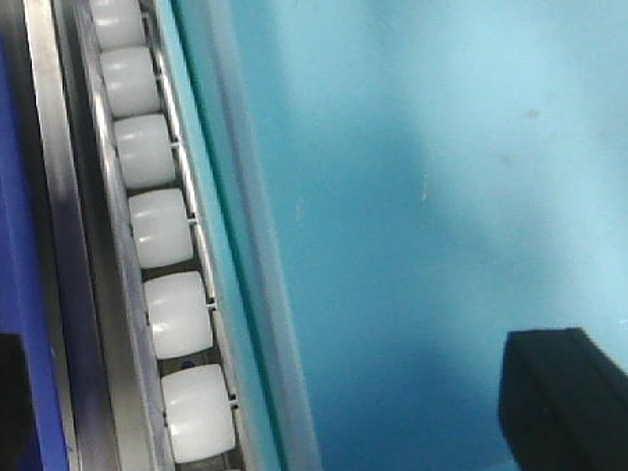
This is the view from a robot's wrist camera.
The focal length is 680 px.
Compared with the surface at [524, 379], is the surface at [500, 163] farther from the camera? yep
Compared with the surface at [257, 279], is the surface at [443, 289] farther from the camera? yep
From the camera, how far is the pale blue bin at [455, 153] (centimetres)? ~23.3 centimeters
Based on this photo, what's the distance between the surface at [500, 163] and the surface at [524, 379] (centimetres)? ~13.9 centimeters
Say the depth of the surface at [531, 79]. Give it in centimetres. ~23.7 centimeters
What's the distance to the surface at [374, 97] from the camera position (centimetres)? ~23.2 centimeters
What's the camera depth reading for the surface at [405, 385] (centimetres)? ~22.9 centimeters
